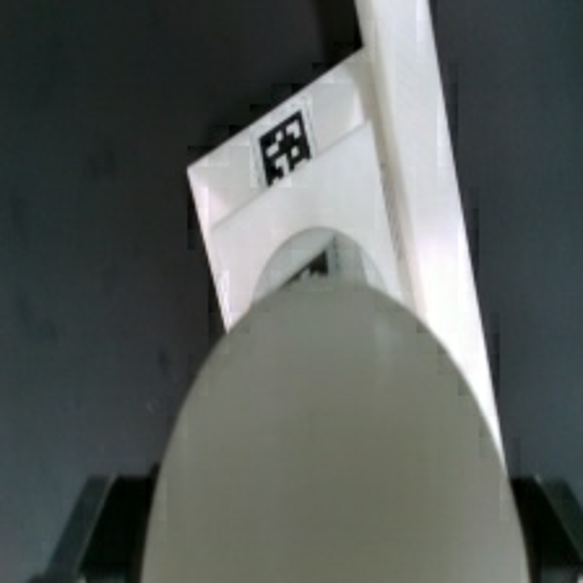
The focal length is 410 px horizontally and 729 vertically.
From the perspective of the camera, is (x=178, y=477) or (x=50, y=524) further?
(x=50, y=524)

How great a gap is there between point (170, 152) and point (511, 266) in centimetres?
16.7

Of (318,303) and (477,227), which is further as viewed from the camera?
(477,227)

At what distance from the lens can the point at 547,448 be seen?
8.33 inches

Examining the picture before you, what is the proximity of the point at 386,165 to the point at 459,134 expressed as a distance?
0.135ft

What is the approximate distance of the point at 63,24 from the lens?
0.186 meters

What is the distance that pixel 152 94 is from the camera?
0.624 ft

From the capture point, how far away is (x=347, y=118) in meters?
0.181

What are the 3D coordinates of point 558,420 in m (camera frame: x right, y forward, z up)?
(0.134, 0.210, -0.038)

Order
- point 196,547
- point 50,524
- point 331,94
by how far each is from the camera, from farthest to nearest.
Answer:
point 50,524, point 331,94, point 196,547

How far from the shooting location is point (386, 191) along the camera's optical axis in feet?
0.602

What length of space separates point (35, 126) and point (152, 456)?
0.104 m

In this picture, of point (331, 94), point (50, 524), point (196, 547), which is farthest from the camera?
point (50, 524)

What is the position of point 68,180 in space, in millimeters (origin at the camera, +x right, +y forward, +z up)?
(-106, 194, 28)

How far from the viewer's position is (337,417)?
68mm

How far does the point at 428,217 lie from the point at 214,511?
0.128 metres

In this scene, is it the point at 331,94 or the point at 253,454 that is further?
the point at 331,94

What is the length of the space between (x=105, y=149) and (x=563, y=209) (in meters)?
0.219

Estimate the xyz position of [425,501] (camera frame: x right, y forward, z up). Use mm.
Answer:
(21, 66, -19)

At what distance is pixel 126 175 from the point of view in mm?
194

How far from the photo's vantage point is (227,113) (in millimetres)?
191

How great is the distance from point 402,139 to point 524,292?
0.087 m

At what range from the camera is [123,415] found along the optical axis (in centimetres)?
20.7
